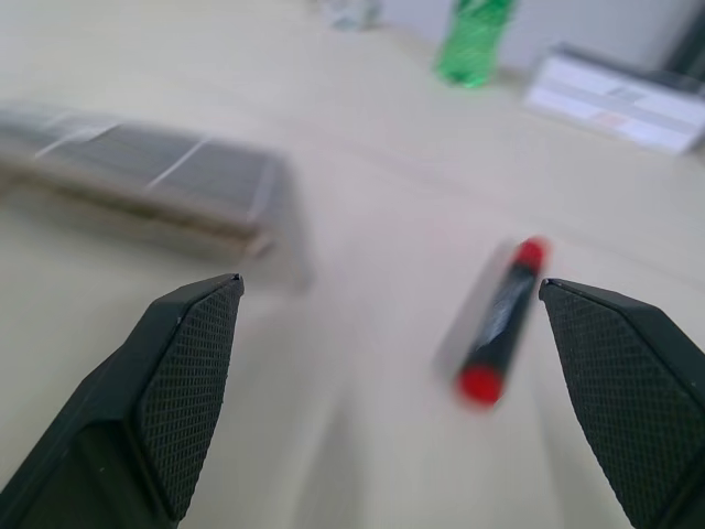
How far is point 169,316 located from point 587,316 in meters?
0.08

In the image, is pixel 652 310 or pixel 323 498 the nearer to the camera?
pixel 652 310

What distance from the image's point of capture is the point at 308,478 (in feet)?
0.44

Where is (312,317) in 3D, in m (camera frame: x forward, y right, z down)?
(0.184, -0.015, 0.023)

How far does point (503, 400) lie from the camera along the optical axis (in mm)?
166

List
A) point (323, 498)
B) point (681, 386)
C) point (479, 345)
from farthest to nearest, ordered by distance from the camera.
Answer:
point (479, 345), point (323, 498), point (681, 386)

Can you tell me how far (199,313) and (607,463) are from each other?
76 millimetres

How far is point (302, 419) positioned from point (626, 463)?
0.332ft

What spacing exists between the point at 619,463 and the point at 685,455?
0.046 ft

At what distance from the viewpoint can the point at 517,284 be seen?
212 mm

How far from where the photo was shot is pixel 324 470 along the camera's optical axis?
0.449 feet

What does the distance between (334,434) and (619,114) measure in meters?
0.45

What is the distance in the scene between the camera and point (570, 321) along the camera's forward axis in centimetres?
9.1

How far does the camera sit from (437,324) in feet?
0.64

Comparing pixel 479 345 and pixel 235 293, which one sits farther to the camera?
pixel 479 345

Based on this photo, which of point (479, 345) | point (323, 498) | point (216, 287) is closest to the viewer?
point (216, 287)

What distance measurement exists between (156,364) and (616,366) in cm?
7.4

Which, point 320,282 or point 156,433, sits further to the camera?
point 320,282

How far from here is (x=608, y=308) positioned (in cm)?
7.8

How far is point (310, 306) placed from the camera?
0.19 m

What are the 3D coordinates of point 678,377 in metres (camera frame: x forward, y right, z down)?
(0.061, 0.047, 0.016)

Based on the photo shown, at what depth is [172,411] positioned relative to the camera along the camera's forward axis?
6.5 cm

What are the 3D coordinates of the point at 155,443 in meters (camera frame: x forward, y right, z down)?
(0.060, -0.027, 0.025)
